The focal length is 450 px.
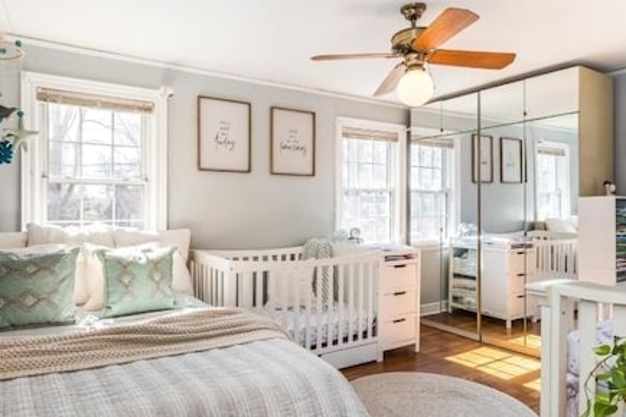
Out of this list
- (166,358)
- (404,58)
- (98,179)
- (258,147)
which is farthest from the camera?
(258,147)

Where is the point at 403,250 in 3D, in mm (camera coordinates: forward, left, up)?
(3738, -733, -346)

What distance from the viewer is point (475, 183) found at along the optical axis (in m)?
4.26

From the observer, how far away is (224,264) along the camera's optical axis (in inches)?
112

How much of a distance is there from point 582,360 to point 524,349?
2.38 metres

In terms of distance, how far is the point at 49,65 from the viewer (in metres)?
2.90

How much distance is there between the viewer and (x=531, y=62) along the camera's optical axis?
357 cm

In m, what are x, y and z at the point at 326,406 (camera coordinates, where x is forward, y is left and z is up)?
(1.57, -0.04, -0.70)

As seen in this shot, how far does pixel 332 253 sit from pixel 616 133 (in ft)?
8.27

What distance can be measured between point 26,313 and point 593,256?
12.3 feet

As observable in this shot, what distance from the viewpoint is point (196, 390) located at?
1409mm

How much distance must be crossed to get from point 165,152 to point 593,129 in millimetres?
3317

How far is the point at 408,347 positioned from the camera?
12.6 feet

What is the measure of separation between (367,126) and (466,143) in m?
0.96

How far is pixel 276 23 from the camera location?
2.71 metres

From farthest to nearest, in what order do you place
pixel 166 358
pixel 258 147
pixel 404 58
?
1. pixel 258 147
2. pixel 404 58
3. pixel 166 358

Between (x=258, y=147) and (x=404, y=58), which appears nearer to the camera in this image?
(x=404, y=58)

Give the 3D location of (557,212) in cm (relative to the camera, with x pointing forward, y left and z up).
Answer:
(374, -195, -4)

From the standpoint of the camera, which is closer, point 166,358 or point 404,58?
point 166,358

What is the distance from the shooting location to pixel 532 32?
2964mm

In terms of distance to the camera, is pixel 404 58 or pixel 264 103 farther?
pixel 264 103

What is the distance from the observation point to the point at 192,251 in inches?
131

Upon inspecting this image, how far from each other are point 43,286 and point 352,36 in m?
2.33
